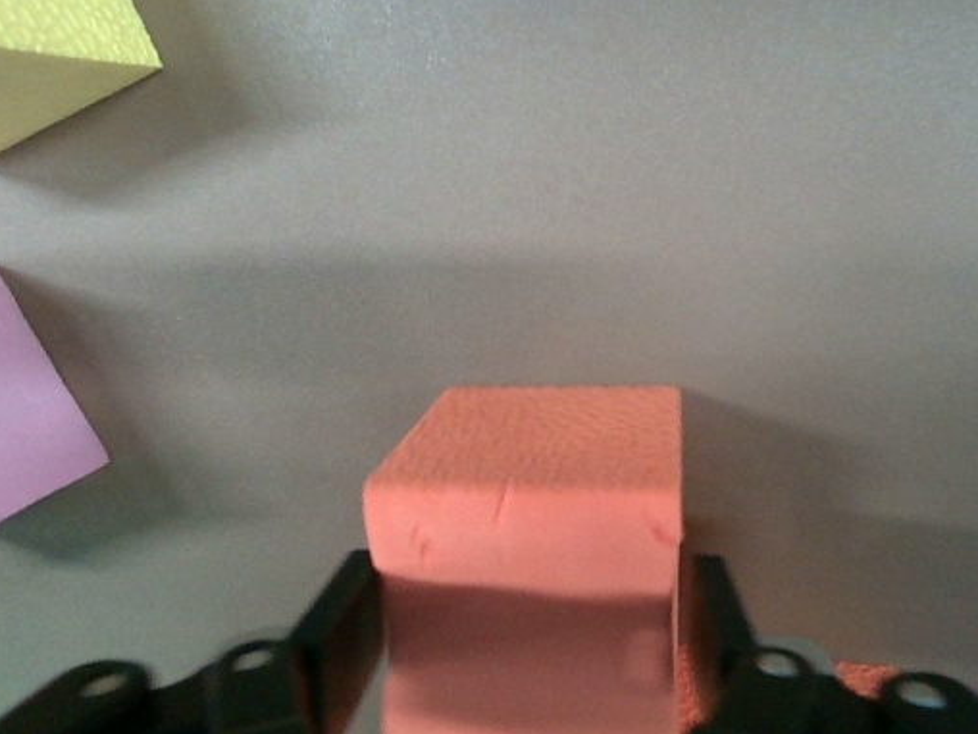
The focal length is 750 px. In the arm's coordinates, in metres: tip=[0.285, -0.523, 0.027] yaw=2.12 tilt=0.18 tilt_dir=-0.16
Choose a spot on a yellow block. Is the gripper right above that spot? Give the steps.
Yellow block: at (52, 31)
Spot straight below the gripper: (536, 610)
Error right in the picture ≈ -0.099 m
Error up in the picture ≈ 0.124 m
Picture right, in the arm's axes = (cos(yaw), sin(yaw)) = (cos(2.12), sin(2.12)) = (-0.522, 0.853)
Picture up, in the arm's axes = (-sin(yaw), cos(yaw)) = (-0.853, -0.522)
Move = error right × picture right + error up × picture up = -0.099 × (-0.522, 0.853) + 0.124 × (-0.853, -0.522) = (-0.054, -0.149) m
New position = tip + move = (0.285, -0.523) + (-0.054, -0.149) = (0.231, -0.672) m
Distance to move = √((-0.054)² + (-0.149)²) = 0.158 m
Lined up (within 0.02 m)? 0.158 ≥ 0.02, so no
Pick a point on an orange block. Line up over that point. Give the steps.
Orange block: at (524, 511)
Spot straight below the gripper: (536, 610)
Error right in the picture ≈ 0.003 m
Error up in the picture ≈ 0.035 m
Picture right, in the arm's axes = (cos(yaw), sin(yaw)) = (cos(2.12), sin(2.12)) = (-0.522, 0.853)
Picture up, in the arm's axes = (-sin(yaw), cos(yaw)) = (-0.853, -0.522)
Move = error right × picture right + error up × picture up = 0.003 × (-0.522, 0.853) + 0.035 × (-0.853, -0.522) = (-0.031, -0.016) m
New position = tip + move = (0.285, -0.523) + (-0.031, -0.016) = (0.254, -0.539) m
Distance to move = √((-0.031)² + (-0.016)²) = 0.035 m
Lined up before the move (within 0.02 m)? 0.035 ≥ 0.02, so no
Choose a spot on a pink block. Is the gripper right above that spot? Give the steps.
Pink block: at (27, 436)
Spot straight below the gripper: (536, 610)
Error right in the picture ≈ -0.136 m
Error up in the picture ≈ 0.029 m
Picture right, in the arm's axes = (cos(yaw), sin(yaw)) = (cos(2.12), sin(2.12)) = (-0.522, 0.853)
Picture up, in the arm's axes = (-sin(yaw), cos(yaw)) = (-0.853, -0.522)
Move = error right × picture right + error up × picture up = -0.136 × (-0.522, 0.853) + 0.029 × (-0.853, -0.522) = (0.046, -0.131) m
New position = tip + move = (0.285, -0.523) + (0.046, -0.131) = (0.331, -0.654) m
Distance to move = √(0.046² + (-0.131)²) = 0.139 m
Lined up (within 0.02 m)? 0.139 ≥ 0.02, so no
